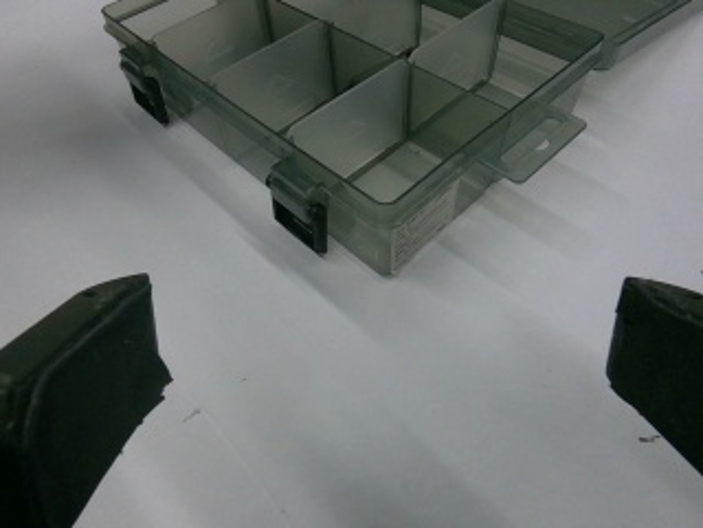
Operator: Depth reading at pixel <227, 122>?
Robot: roughly 189 mm
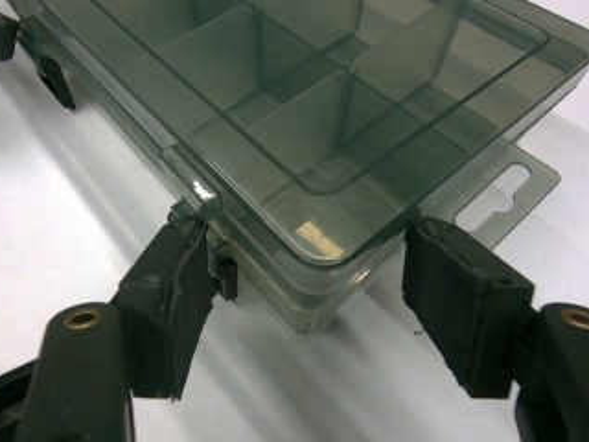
Operator: Depth reading at pixel <558, 39>?
Robot: roughly 139 mm
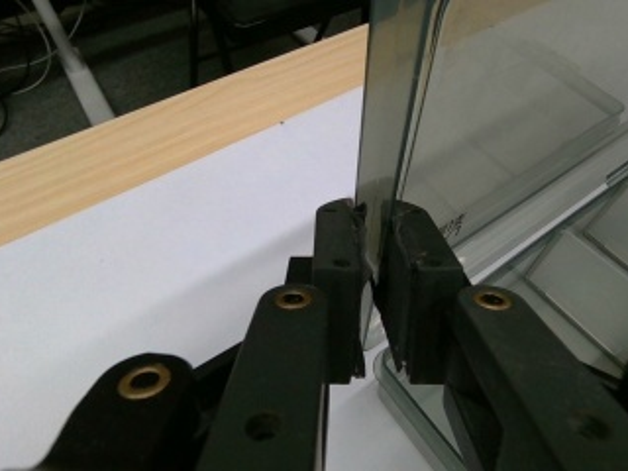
Operator: Depth reading at pixel <169, 38>?
Robot: roughly 1601 mm
